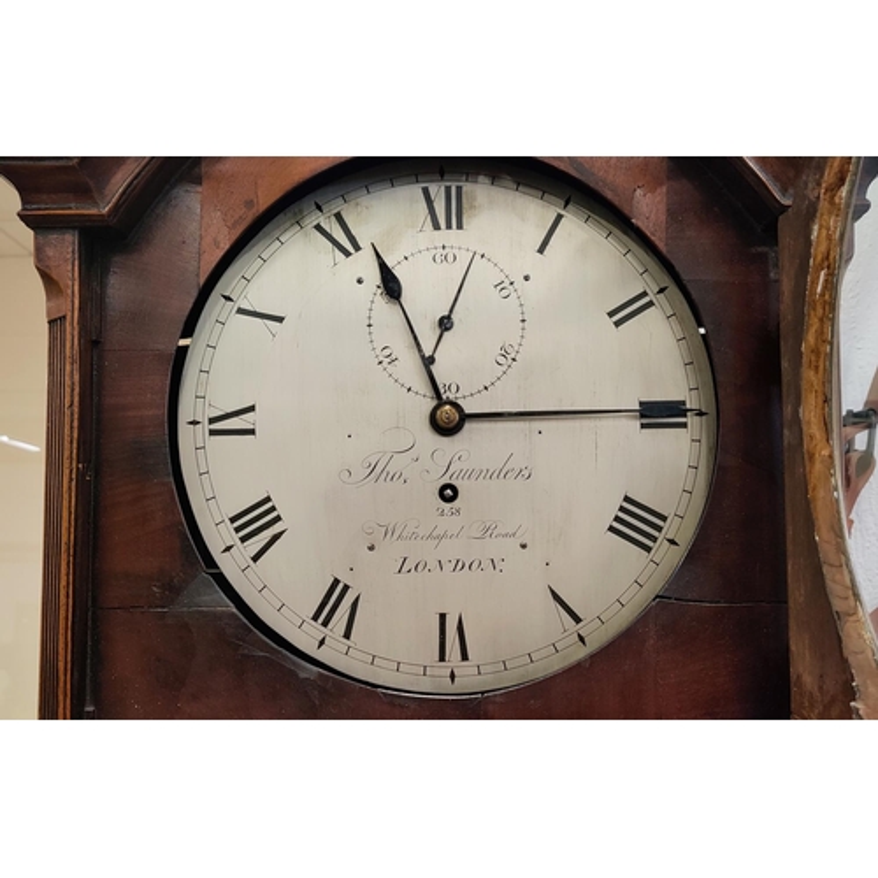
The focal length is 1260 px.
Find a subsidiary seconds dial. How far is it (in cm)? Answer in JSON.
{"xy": [450, 322], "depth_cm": 72.3}
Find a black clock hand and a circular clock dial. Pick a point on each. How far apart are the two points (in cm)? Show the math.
Black clock hand: pixel (645, 411), depth ~ 71.7 cm
Circular clock dial: pixel (445, 429), depth ~ 71.3 cm
Gap in the image plane ~ 11.4 cm
Depth gap = 71.7 - 71.3 = 0.4 cm
Distance = sqrt(gap in the image plane**2 + depth gap**2) = sqrt(11.4**2 + 0.4**2) = 11.4 cm
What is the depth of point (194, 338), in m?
0.72
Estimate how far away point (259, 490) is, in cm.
71.8
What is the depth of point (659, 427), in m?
0.72
